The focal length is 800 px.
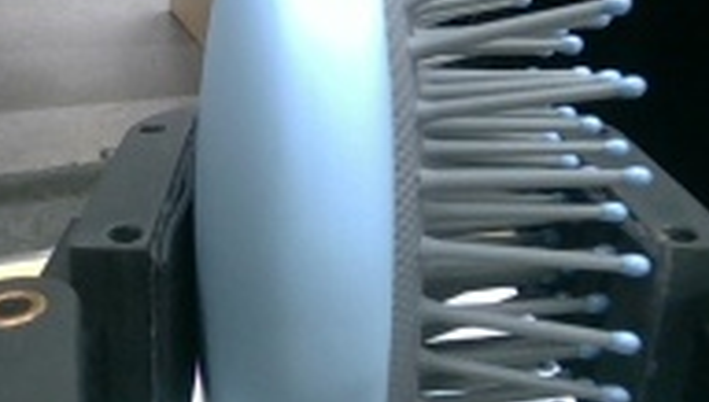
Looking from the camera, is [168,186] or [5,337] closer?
[5,337]

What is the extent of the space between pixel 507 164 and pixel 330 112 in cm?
3.0

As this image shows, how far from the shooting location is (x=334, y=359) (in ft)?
0.232

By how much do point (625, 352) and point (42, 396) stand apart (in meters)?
0.056

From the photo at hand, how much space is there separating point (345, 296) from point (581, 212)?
1.21 inches

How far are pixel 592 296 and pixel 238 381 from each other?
0.038 metres

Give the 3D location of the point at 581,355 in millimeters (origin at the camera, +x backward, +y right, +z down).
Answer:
(-85, 23, 15)

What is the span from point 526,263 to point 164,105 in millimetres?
1659

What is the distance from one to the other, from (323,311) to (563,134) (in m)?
0.040

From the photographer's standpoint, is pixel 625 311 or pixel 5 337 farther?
pixel 625 311

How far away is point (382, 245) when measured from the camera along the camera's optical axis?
0.232 feet

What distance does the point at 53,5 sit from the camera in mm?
1911

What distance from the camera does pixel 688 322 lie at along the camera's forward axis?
0.082 meters

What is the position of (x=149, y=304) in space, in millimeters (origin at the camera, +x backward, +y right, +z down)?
(-76, -20, 10)

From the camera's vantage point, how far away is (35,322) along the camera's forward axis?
2.61 inches

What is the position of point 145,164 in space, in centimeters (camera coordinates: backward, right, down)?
(-9.2, -2.5, -0.4)

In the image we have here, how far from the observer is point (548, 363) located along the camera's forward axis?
86 mm

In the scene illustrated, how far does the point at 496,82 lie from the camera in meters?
0.094

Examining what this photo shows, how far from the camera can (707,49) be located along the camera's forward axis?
1.335 metres

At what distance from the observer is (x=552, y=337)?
84 mm
